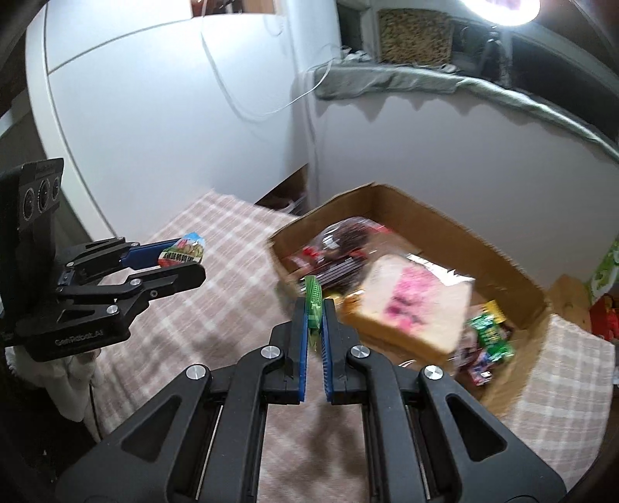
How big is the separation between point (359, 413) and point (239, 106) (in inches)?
23.94

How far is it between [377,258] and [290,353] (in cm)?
15.8

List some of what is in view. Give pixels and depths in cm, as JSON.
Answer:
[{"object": "open brown cardboard box", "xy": [418, 216], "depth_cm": 25.9}]

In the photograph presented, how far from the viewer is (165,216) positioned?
42.5 cm

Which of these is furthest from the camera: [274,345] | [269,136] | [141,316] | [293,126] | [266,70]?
[293,126]

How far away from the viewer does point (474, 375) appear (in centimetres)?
14.7

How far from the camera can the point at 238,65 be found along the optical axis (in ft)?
1.387

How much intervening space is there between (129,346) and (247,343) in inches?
6.65

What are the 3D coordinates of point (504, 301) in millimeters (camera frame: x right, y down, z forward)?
(205, 60, 185)

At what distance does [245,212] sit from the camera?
15.31 inches

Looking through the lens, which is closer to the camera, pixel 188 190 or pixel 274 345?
pixel 274 345

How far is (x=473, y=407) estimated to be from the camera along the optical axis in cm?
4.6

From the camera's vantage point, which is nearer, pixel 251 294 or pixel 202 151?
pixel 251 294

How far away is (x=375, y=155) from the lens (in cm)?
64.1

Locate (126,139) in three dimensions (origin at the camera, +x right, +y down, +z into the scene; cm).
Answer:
(-32.7, -18.7, 29.8)

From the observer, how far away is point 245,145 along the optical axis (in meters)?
0.547

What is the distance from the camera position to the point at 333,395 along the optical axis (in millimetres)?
66

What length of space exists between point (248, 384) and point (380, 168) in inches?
27.30
